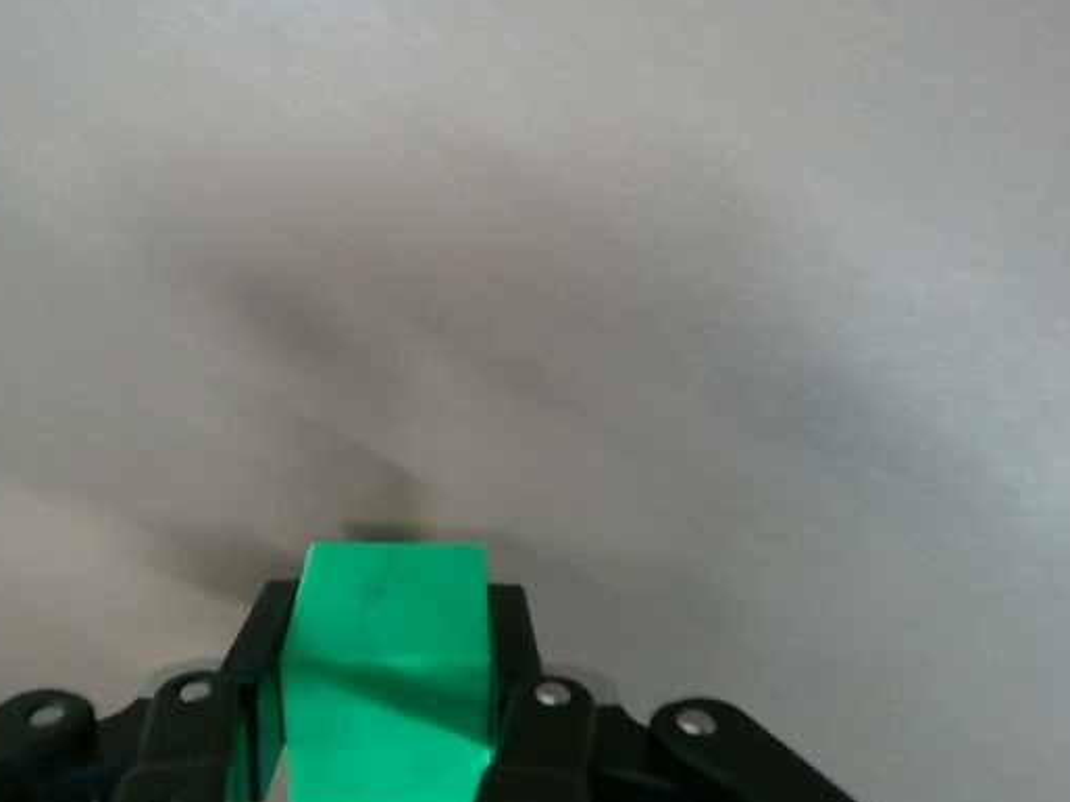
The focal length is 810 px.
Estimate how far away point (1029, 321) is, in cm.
15.8
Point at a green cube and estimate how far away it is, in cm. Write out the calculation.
Position in the image: (388, 650)
Edges: (282, 679), (490, 679)
Apparent size = 490 - 282 = 208 px
Real size: about 3.3 cm
Depth = focal length * real size / apparent size = 810 * 3.3 / 208 = 12.9 cm
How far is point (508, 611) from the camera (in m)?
0.147
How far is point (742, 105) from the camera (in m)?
0.148
